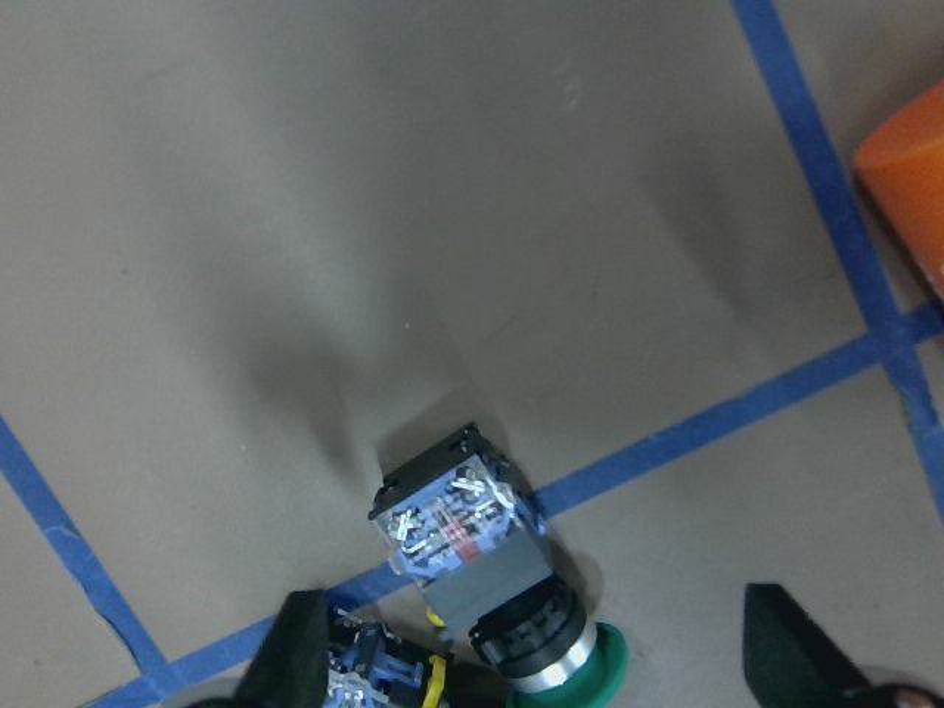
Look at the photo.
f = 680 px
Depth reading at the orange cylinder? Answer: about 158 millimetres
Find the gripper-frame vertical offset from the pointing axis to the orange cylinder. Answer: up by 102 millimetres
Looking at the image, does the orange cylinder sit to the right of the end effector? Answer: yes
